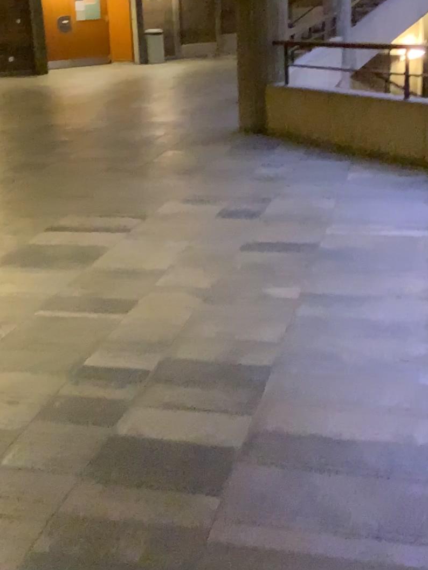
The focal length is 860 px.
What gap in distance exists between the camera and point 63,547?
233 cm

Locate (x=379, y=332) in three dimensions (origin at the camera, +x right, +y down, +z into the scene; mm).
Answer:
(698, 201, 3686)

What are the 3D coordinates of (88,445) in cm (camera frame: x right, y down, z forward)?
(-41, 53, 284)

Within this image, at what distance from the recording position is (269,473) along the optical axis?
2661 mm

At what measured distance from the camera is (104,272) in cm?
458

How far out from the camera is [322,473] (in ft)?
8.71

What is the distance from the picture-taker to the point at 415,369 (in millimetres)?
3342

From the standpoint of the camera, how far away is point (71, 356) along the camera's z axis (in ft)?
11.6

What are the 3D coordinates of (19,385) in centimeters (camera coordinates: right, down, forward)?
(-75, 38, 329)

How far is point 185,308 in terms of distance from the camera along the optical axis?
4032 millimetres

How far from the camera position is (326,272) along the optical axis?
4.44 meters

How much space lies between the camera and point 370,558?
7.46ft
